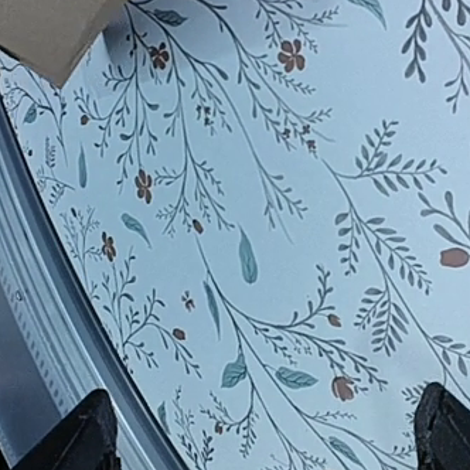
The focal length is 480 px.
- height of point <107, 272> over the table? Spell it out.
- Zero millimetres.
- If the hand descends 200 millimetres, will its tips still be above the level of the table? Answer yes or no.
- No.
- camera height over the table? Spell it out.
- One hundred sixty-one millimetres.
